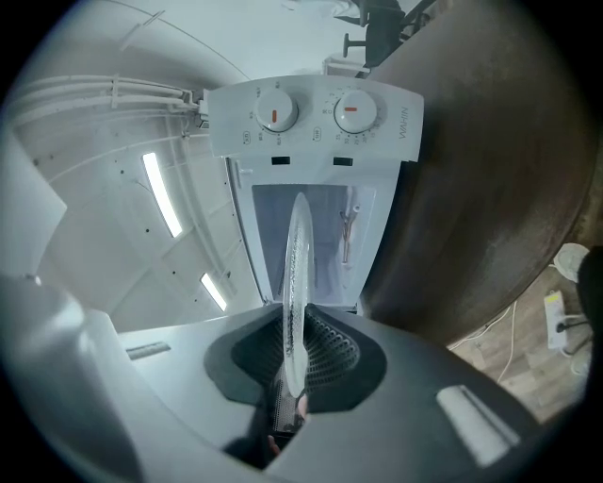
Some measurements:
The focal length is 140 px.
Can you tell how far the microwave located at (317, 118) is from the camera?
Around 11.8 cm
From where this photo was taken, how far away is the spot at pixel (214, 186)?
Around 344.4 cm
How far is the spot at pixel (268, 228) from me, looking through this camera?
Around 25.6 cm
